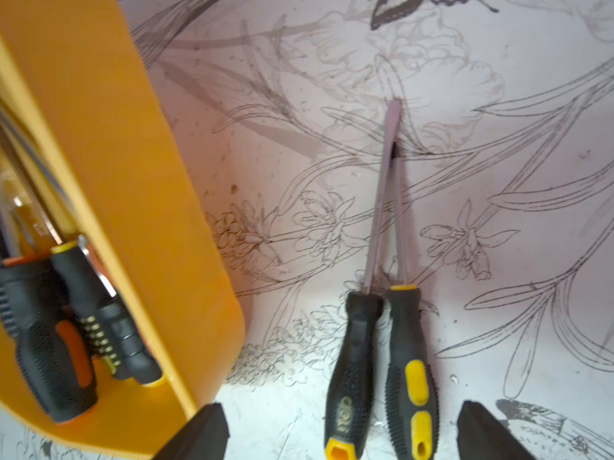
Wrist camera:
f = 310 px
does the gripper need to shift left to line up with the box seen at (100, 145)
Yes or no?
yes
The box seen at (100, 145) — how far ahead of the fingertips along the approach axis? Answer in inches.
Approx. 2.0 inches.
